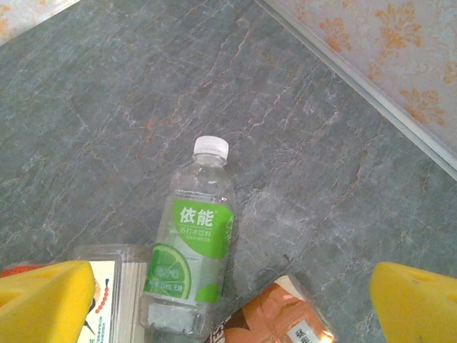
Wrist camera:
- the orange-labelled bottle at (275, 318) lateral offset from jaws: Right 3 cm
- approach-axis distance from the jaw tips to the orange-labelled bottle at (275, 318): 5 cm
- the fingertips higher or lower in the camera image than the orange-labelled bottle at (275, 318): Higher
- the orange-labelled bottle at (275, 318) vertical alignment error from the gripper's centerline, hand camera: Down 10 cm
